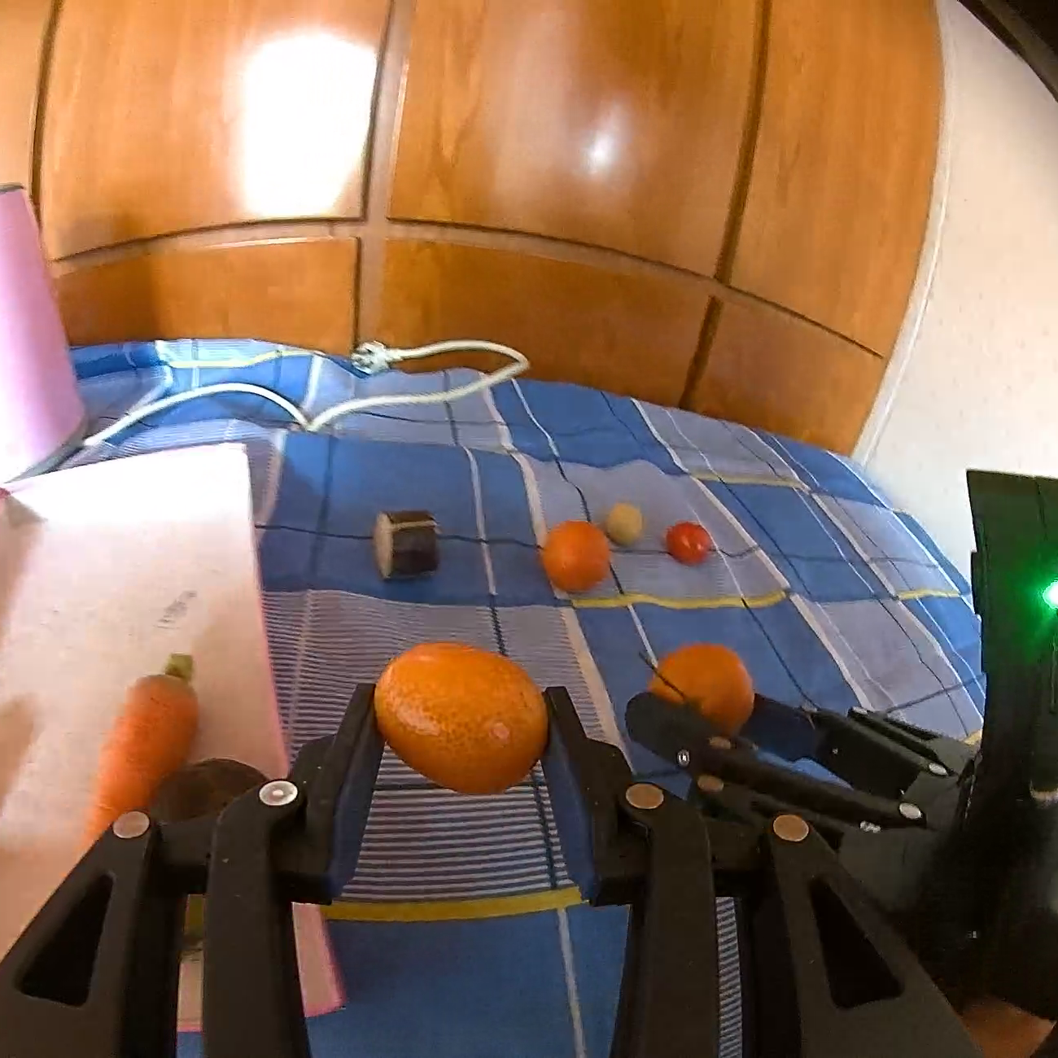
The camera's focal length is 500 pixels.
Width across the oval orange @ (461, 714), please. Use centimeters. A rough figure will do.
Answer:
4 centimeters
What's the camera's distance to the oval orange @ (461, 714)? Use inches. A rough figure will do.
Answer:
4 inches
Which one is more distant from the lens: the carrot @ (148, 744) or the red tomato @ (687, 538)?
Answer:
the red tomato
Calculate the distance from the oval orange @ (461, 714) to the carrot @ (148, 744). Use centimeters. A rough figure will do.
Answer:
12 centimeters
